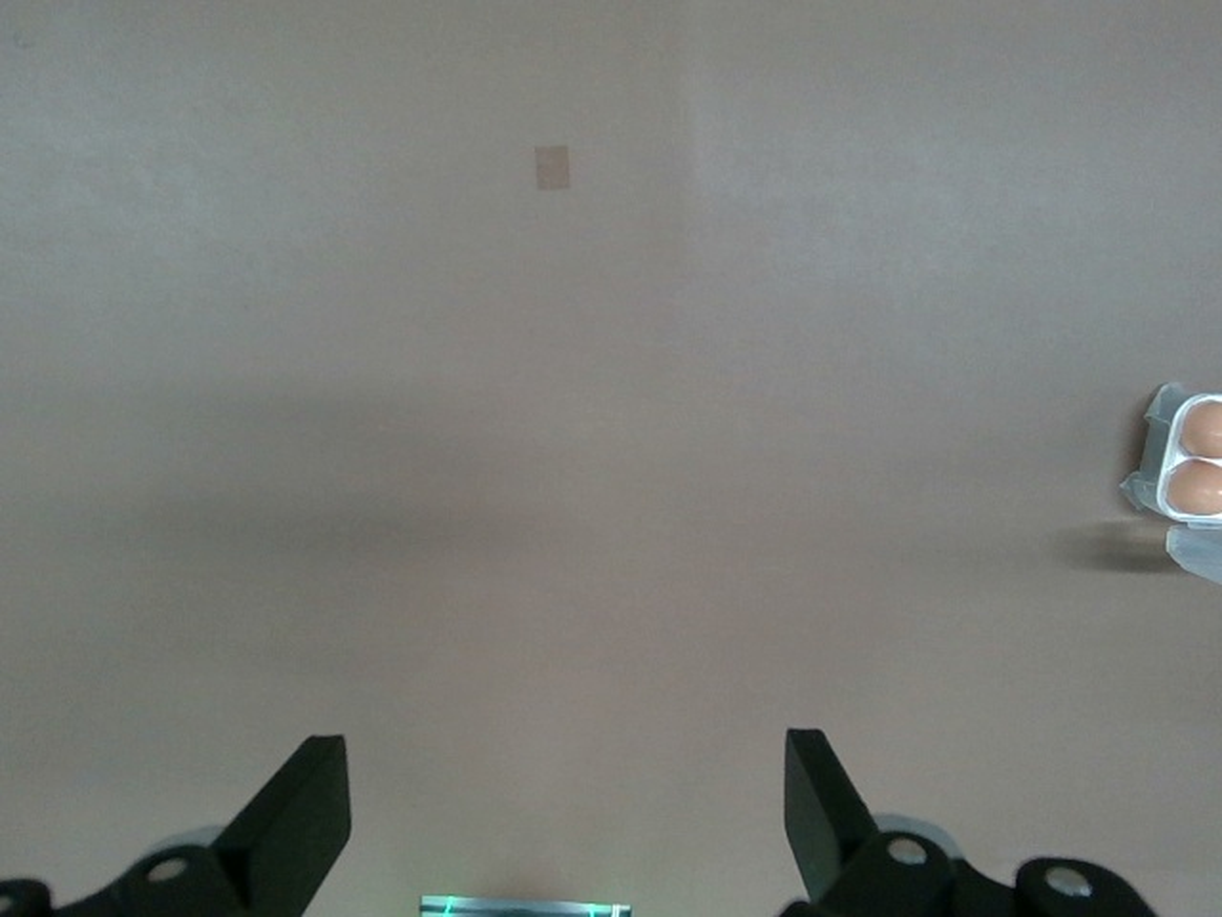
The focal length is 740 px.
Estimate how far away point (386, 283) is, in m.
0.553
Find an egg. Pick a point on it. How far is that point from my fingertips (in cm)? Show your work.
Where the fingertips would meet: pixel (570, 746), depth ≈ 16.4 cm
Egg: pixel (1194, 491), depth ≈ 54.9 cm
Forward = object depth − fingertip depth = 54.9 − 16.4 = 38.5 cm
Right of the fingertips ≈ 44.3 cm
Down from the fingertips ≈ -4.3 cm
Straight-line distance = √(forward² + right² + down²) = √(38.5² + 44.3² + (-4.3)²) = 58.8 cm
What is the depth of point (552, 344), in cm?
56.5
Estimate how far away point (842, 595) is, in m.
0.616
